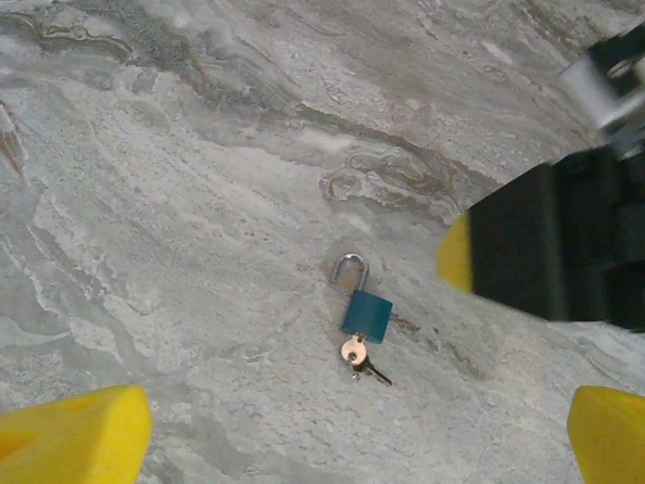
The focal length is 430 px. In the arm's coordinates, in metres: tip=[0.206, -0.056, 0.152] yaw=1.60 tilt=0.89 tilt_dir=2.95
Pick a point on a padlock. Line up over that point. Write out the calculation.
Padlock: pixel (367, 314)
Going straight down, the gripper lands at: (287, 424)
Error right in the image ≈ 0.041 m
Error up in the image ≈ 0.059 m
Image right, in the arm's axes = (cos(yaw), sin(yaw)) = (cos(1.60), sin(1.60)) = (-0.029, 1.000)
Image up, in the arm's axes = (-sin(yaw), cos(yaw)) = (-1.000, -0.029)
Move = error right × image right + error up × image up = 0.041 × (-0.029, 1.000) + 0.059 × (-1.000, -0.029) = (-0.060, 0.039) m
Goal = tip + move = (0.206, -0.056) + (-0.060, 0.039) = (0.146, -0.017) m
Length of the move = √((-0.060)² + 0.039²) = 0.072 m
Lined up before the move (within 0.02 m)? 0.072 ≥ 0.02, so no
